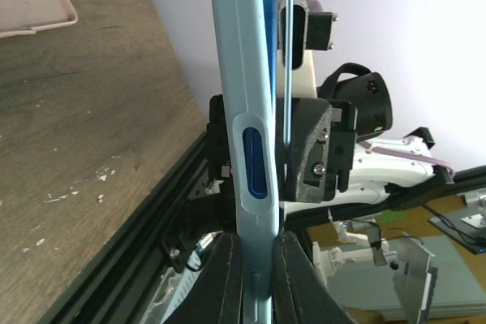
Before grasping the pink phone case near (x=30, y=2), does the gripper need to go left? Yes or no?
Yes
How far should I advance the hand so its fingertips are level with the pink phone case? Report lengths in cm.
I'd say 32.2cm.
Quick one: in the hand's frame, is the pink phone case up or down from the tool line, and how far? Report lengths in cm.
Around 5.8cm up, I think.
